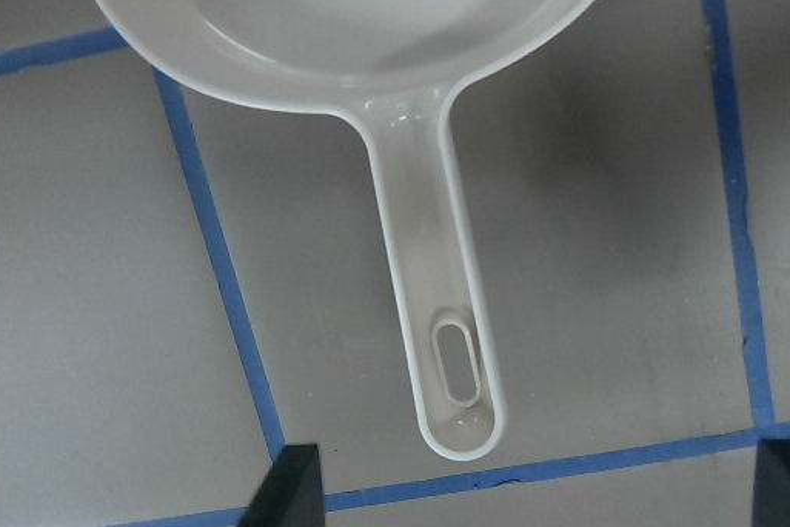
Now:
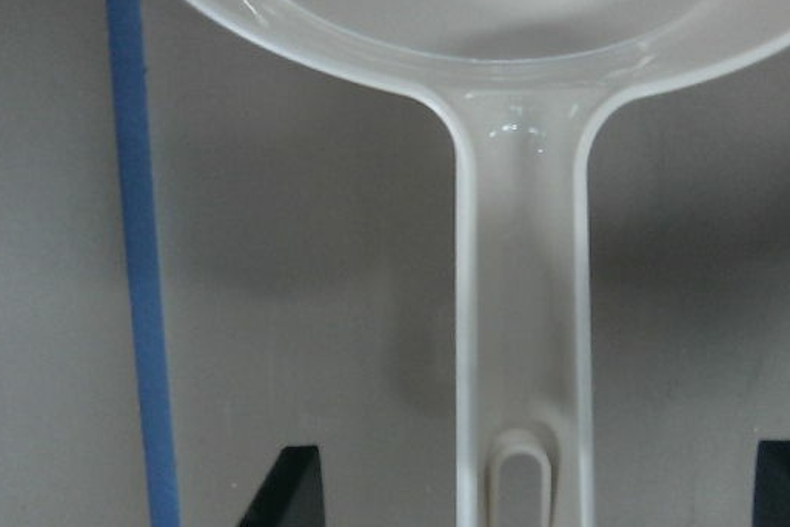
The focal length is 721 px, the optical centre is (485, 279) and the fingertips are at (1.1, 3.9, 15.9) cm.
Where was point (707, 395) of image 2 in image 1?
[640, 279]
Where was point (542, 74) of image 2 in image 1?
[431, 72]
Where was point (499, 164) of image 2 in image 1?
[400, 145]
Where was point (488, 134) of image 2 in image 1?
[389, 126]
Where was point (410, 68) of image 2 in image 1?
[334, 93]
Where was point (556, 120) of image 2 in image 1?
[429, 107]
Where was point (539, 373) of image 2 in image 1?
[449, 275]
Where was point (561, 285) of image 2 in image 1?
[447, 219]
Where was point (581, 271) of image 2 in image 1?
[456, 207]
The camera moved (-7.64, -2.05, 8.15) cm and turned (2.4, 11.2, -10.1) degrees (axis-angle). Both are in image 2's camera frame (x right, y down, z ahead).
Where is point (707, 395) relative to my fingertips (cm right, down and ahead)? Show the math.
In image 1: (640, 279)
Lens distortion: small
With the camera's turn undone = (640, 279) rotated by (-2.4, -11.2, 10.1) degrees = (493, 323)
Parallax in x = 493 − 707 = -214 px
Pixels from centre = 493 − 485 = 8 px
Depth = (focal length × move right − pixels from centre × move ahead) ÷ parallax = (721 × (-7.64) − 8 × 8.15) ÷ (-214) = (-5508.44 − 65.2) ÷ (-214) = -5573.64 ÷ (-214) = 26.0 cm
Right of the camera = (x − centre x) × depth ÷ focal length = (707 − 485) × 26.0 ÷ 721 = 8.0 cm
Down from the camera = (y − centre y) × depth ÷ focal length = (395 − 279) × 26.0 ÷ 721 = 4.2 cm
From the fingertips = (right, down, depth) − fingertips = (8.0, 4.2, 26.0) − (1.1, 3.9, 15.9) = (6.9, 0.3, 10.1) cm
Between the fingers? no
